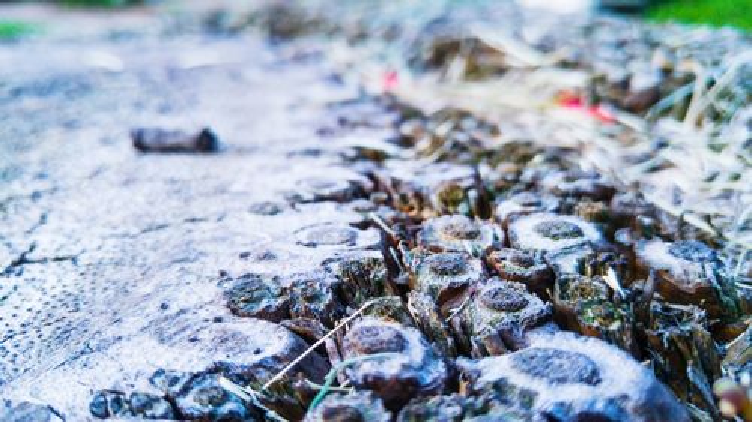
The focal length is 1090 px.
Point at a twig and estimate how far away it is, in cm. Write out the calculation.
Position in the image: (316, 346)
Endpoints: (262, 389), (375, 301)
Size in the image = √((375 - 262)² + (389 - 301)²) = 143 px
Physical size ≈ 1.7 cm
Distance = focal length · physical size / size in the image = 1090 · 1.7 / 143 = 13.0 cm
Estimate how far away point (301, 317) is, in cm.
13.8
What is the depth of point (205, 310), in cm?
14.0
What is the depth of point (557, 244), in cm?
14.9
